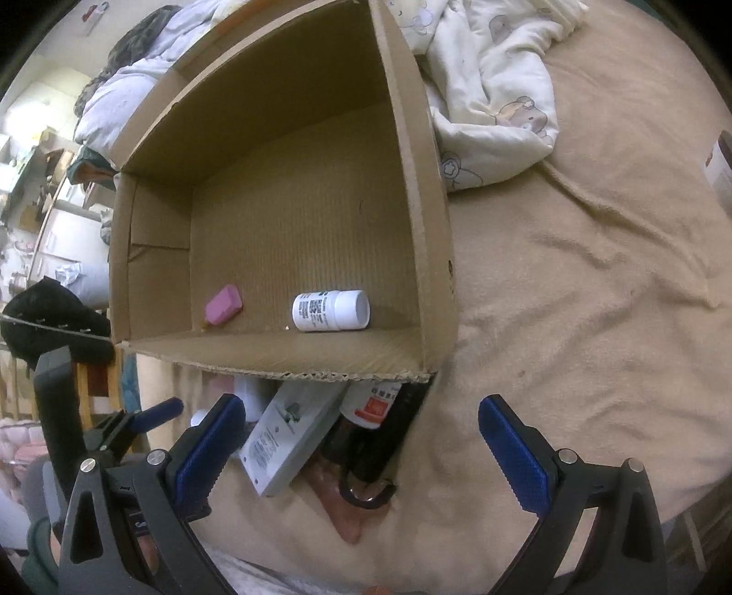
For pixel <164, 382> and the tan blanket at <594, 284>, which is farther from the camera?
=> Pixel <164, 382>
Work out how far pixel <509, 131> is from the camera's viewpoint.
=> 0.126 m
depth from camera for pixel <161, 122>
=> 0.137 m
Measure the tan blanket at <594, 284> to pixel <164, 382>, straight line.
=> 0.428 m
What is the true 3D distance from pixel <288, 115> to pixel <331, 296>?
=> 0.154 m
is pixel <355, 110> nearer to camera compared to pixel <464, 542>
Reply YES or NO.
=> NO
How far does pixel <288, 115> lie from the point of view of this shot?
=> 0.177 m
